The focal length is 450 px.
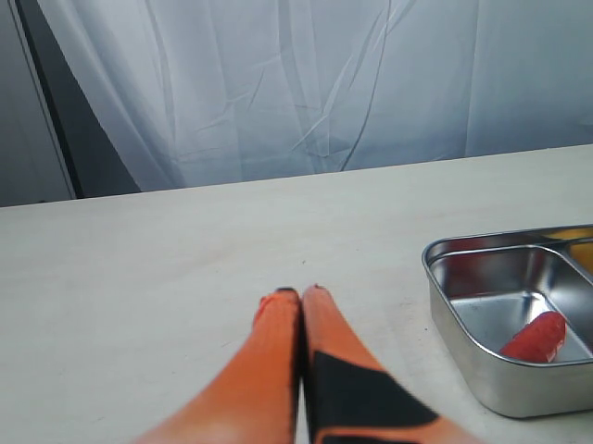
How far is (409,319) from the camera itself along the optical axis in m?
0.41

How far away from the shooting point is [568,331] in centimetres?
38.6

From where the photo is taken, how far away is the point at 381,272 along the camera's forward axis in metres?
0.48

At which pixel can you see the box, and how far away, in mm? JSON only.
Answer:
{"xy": [463, 347], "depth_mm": 325}

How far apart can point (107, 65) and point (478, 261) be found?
23.94 inches

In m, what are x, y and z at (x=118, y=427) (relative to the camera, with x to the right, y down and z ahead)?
(-0.128, 0.164, 0.334)

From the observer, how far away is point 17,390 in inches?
14.61

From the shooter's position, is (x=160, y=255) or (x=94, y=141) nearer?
(x=160, y=255)

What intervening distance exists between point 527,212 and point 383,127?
0.964 ft

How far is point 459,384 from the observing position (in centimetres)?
34.9

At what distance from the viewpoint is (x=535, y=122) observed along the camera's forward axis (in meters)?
0.82

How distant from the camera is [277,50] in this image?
0.72 meters

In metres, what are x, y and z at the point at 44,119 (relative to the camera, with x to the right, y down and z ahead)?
(-0.510, -0.167, 0.935)

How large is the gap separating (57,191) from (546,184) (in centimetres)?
94.5

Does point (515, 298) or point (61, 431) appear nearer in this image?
point (61, 431)

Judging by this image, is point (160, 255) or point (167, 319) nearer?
point (167, 319)

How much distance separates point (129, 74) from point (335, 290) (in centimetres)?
48.8

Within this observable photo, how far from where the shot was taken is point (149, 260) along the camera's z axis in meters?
0.53
